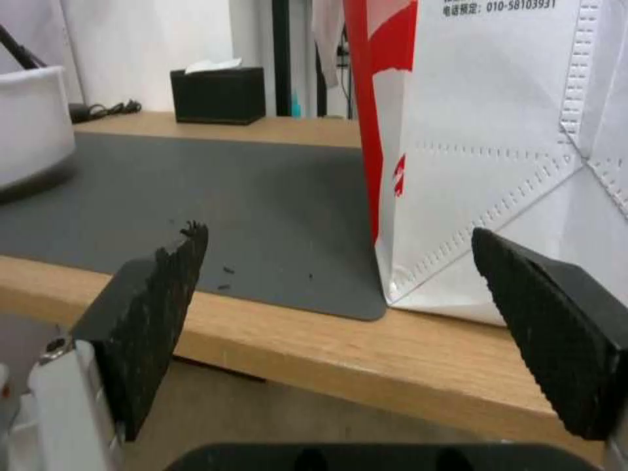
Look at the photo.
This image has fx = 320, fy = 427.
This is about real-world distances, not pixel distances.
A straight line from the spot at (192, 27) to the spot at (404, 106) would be 0.83 m long.
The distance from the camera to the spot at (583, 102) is 0.19 m.
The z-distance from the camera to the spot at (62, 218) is 0.40 m.
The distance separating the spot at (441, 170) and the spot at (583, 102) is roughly 0.09 m.
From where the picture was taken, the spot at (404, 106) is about 0.23 m away.
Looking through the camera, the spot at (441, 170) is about 0.23 m away.
